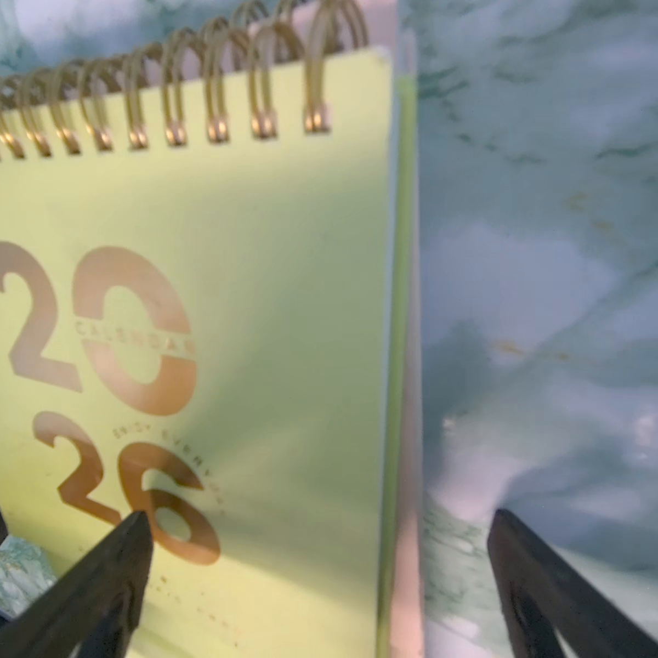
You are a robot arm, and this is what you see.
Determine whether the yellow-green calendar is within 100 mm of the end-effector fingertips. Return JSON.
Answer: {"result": true}
